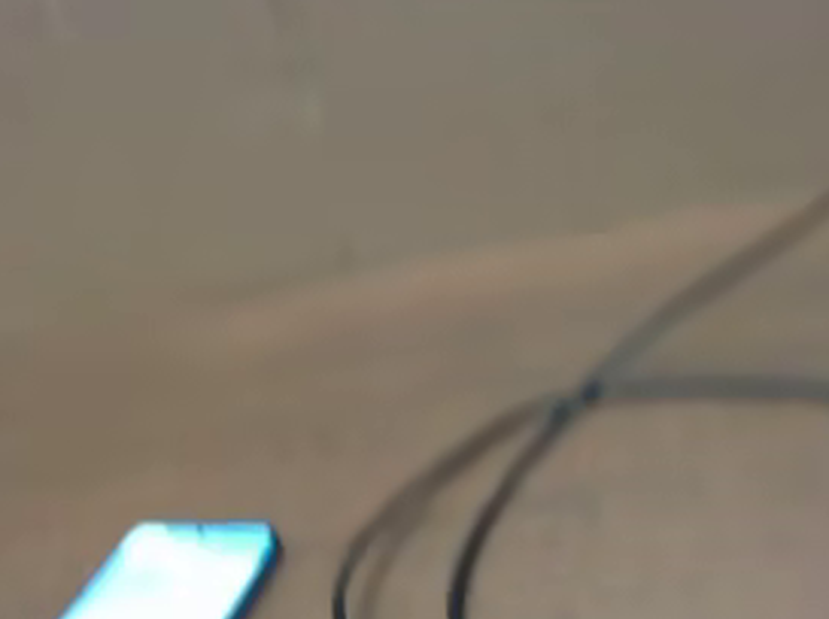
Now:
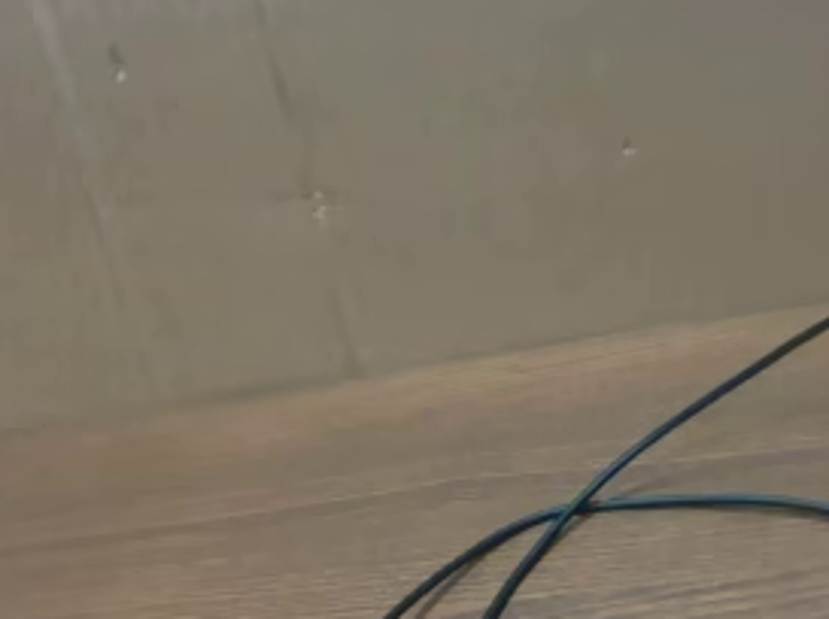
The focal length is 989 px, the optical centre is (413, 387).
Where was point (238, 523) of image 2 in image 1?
[232, 420]
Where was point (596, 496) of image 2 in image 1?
[602, 381]
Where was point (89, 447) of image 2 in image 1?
[80, 348]
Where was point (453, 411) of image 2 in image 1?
[452, 300]
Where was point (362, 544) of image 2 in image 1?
[360, 438]
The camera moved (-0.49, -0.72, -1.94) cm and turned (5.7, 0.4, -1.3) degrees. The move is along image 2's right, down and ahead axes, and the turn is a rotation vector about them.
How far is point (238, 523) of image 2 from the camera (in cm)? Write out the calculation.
In image 1: (232, 420)
Lens distortion: small
Corrected for the turn = (232, 420) rotated by (-5.7, -0.4, 1.3) degrees = (222, 515)
Shift in x = 222 - 238 = -16 px
Pixels from centre = 222 - 413 = -191 px
Depth = (focal length * move right - pixels from centre * move ahead) / shift = (989 * (-0.49) - (-191) * (-1.94)) / (-16) = (-484.61 - 370.54) / (-16) = -855.15 / (-16) = 53.4 cm
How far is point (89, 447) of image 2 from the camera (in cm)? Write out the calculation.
In image 1: (80, 348)
Lens distortion: small
Corrected for the turn = (80, 348) rotated by (-5.7, -0.4, 1.3) degrees = (72, 439)
Shift in x = 72 - 89 = -17 px
Pixels from centre = 72 - 413 = -341 px
Depth = (focal length * move right - pixels from centre * move ahead) / shift = (989 * (-0.49) - (-341) * (-1.94)) / (-17) = (-484.61 - 661.54) / (-17) = -1146.15 / (-17) = 67.4 cm
